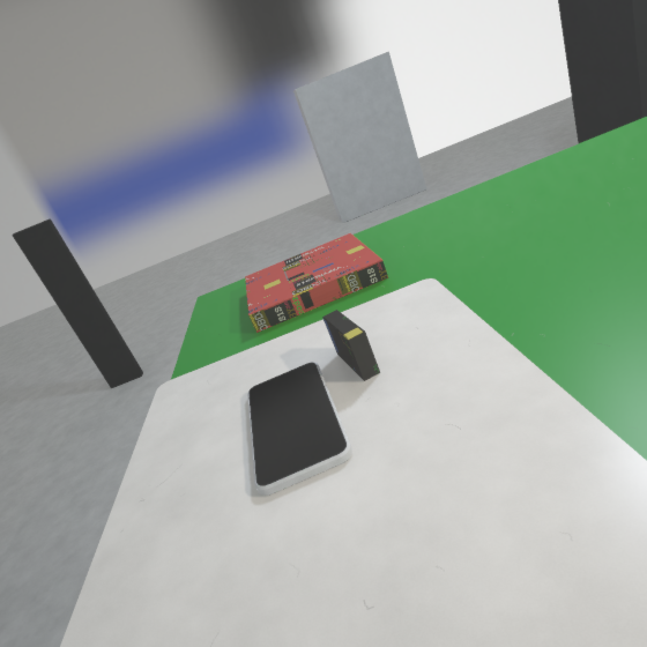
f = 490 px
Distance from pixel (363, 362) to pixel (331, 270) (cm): 23.7
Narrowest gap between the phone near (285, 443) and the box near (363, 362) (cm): 2.3
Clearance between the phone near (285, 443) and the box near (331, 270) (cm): 14.3
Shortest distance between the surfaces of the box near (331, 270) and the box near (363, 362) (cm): 13.6
